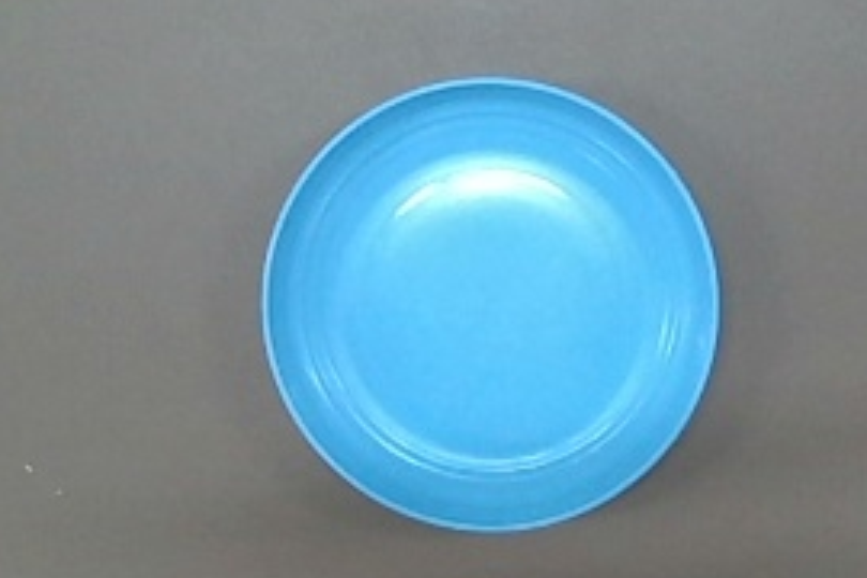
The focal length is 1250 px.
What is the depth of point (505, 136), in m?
0.542
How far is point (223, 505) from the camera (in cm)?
57.8
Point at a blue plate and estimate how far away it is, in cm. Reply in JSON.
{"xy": [492, 303], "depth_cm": 55.5}
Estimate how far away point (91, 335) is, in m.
0.571
